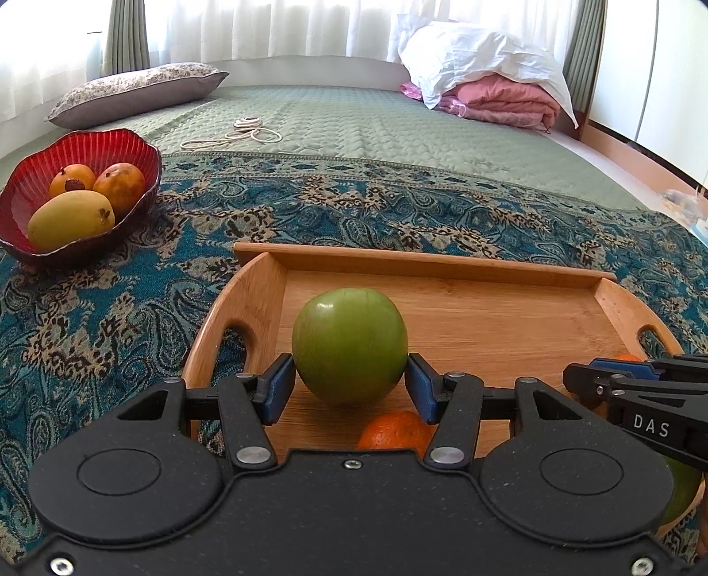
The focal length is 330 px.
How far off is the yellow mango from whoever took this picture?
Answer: The estimated depth of the yellow mango from the camera is 21.9 centimetres.
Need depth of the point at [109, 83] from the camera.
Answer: The point at [109, 83] is at a depth of 74.8 centimetres.
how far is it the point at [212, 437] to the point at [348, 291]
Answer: A straight line from the point at [212, 437] to the point at [348, 291] would be 10.0 centimetres long.
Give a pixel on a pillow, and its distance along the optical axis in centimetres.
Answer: [137, 91], 79.5 centimetres
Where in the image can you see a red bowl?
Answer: [133, 146]
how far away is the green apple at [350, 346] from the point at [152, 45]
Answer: The real-world distance between the point at [152, 45] and the green apple at [350, 346] is approximately 172.8 centimetres.
